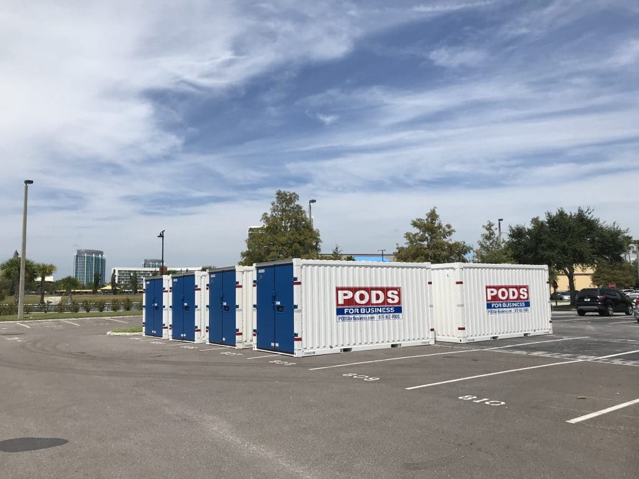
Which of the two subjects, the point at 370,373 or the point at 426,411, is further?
the point at 370,373

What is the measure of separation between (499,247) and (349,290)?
106ft

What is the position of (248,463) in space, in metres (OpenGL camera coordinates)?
(-0.73, -2.29, -5.27)

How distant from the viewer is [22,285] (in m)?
36.1

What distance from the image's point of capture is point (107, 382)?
1043 centimetres

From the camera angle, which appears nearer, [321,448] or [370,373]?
[321,448]

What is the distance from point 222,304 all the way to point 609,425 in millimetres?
13151

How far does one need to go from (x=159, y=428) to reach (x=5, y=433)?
191 centimetres

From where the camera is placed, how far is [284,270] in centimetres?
1486

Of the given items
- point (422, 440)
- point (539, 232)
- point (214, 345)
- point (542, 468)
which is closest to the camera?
point (542, 468)

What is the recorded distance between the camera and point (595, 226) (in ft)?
145

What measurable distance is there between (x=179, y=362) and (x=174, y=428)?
23.3 feet

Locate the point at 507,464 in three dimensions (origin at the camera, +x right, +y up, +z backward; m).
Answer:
(1.90, -2.28, -5.20)

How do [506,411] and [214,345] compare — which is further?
[214,345]

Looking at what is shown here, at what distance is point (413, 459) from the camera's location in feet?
17.6

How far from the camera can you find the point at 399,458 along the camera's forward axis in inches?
212

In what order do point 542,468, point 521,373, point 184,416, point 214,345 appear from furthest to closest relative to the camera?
point 214,345 → point 521,373 → point 184,416 → point 542,468

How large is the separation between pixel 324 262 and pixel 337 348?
8.26 ft

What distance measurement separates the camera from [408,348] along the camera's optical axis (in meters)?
16.0

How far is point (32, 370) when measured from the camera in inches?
488

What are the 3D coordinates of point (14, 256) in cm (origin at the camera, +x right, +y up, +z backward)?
(-3116, -169, -5266)

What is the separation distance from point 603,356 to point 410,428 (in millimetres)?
9123

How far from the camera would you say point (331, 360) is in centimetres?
1322
